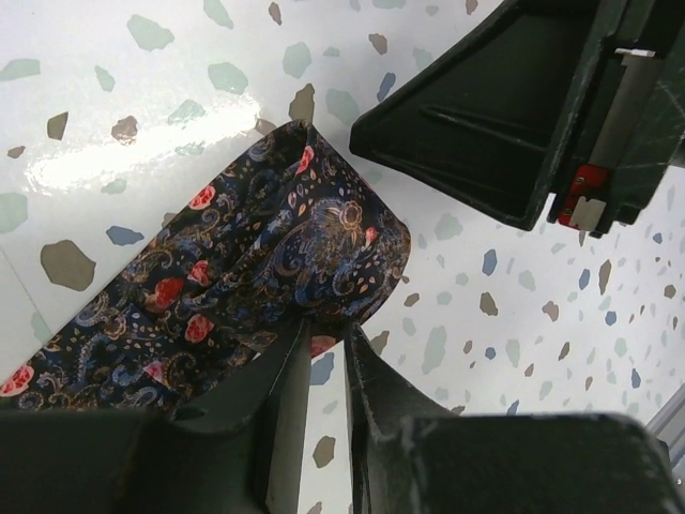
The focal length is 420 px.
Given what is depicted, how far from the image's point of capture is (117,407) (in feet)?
0.474

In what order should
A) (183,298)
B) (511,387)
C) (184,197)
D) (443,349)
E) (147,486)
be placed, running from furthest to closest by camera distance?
(511,387) → (443,349) → (184,197) → (183,298) → (147,486)

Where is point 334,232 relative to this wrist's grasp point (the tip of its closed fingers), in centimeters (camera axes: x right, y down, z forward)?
(0.3, -3.3, -1.5)

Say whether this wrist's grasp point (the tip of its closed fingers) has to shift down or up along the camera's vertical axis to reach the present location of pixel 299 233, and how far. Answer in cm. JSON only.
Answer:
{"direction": "up", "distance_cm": 3.3}

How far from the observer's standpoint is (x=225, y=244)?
0.497ft

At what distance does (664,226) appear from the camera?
35.0 cm

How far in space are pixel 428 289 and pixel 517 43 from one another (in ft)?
0.440

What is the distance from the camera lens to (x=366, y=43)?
0.194m

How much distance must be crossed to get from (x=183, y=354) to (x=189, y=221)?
5.0 centimetres

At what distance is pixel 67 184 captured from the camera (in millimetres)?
143

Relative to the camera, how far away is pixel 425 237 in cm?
22.4

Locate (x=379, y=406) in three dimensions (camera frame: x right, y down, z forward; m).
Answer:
(0.005, 0.027, 0.076)

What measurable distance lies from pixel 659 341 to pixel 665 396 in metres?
0.059

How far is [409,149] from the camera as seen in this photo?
0.153 m

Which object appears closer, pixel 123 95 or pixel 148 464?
pixel 148 464

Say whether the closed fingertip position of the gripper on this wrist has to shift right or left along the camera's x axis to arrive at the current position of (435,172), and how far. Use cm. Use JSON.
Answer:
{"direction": "right", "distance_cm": 3.9}

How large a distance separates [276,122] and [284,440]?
13.6 cm

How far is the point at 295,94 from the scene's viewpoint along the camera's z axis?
180 mm

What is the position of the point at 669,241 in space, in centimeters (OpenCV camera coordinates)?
(27.7, -1.6, 35.7)

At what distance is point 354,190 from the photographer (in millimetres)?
141

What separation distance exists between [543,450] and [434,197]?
20.0cm

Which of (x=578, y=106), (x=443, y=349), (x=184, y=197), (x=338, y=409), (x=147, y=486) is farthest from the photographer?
(x=443, y=349)

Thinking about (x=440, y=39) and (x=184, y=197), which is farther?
(x=440, y=39)

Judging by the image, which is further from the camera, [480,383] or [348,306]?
[480,383]

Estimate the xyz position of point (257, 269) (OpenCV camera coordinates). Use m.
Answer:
(-0.029, 0.003, 0.130)

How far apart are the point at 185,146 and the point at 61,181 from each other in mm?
44

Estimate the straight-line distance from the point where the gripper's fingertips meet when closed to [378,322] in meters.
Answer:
0.070
